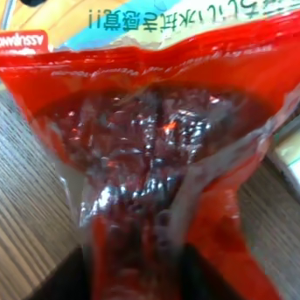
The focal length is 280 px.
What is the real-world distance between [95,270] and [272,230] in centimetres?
9.3

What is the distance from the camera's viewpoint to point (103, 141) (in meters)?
0.071

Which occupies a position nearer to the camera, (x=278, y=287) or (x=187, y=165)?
(x=187, y=165)

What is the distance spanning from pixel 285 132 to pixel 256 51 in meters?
0.056

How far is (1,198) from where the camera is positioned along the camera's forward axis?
0.156 m

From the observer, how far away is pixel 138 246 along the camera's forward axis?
0.071 meters

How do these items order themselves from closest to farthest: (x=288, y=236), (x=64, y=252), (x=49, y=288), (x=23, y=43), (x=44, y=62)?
1. (x=49, y=288)
2. (x=44, y=62)
3. (x=23, y=43)
4. (x=288, y=236)
5. (x=64, y=252)

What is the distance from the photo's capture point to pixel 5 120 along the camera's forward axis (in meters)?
0.152

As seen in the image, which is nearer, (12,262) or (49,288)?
(49,288)

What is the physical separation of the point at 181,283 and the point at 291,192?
0.077 meters

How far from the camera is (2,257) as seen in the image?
0.521 feet

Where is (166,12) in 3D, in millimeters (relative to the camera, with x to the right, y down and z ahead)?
(6, -48, 98)

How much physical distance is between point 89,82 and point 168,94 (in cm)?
2.3

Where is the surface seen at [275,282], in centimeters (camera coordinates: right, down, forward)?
(5.8, 6.2, 13.4)

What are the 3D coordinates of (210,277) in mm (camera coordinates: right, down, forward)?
(14, 31, 69)

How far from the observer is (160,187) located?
7.0 centimetres

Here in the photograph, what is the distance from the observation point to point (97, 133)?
0.072 meters

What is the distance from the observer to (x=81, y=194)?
0.075 metres

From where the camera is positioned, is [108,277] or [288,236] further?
[288,236]

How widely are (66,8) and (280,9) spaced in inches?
2.82

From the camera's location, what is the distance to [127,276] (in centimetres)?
7.2

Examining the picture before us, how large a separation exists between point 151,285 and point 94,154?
37 mm

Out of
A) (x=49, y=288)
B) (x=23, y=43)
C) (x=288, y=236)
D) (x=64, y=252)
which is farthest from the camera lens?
(x=64, y=252)
